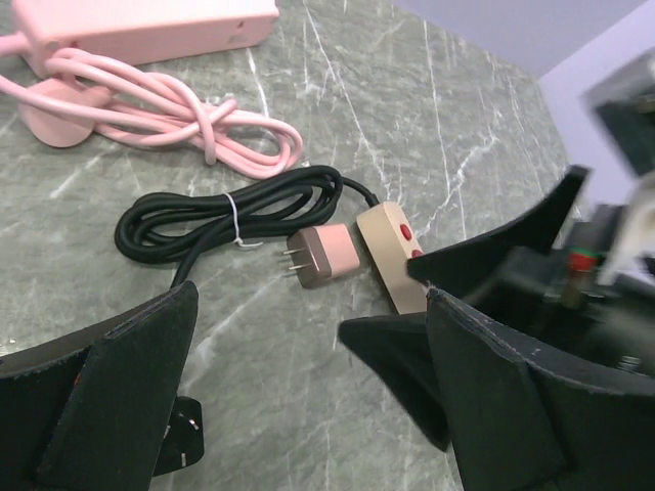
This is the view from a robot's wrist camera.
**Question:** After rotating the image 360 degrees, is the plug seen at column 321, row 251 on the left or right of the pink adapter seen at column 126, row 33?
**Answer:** right

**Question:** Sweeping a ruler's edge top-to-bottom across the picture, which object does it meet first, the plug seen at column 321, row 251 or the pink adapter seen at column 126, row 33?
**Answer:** the pink adapter

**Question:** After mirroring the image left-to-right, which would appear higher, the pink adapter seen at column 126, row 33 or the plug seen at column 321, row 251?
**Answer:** the pink adapter

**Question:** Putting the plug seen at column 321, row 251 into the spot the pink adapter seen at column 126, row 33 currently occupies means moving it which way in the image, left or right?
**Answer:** left

